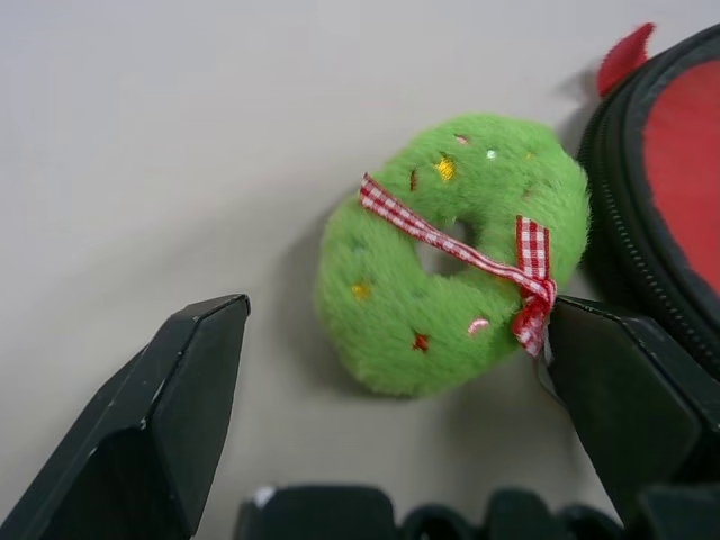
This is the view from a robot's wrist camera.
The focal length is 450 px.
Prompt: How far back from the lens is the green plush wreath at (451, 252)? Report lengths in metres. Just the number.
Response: 0.099

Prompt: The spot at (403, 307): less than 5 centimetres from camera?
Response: no

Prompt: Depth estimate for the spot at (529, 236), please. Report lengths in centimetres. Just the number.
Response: 10.0

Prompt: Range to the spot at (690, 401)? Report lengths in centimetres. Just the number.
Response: 6.1

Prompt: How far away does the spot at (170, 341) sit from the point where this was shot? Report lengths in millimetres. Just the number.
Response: 71

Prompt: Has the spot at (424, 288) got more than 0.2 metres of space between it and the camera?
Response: no

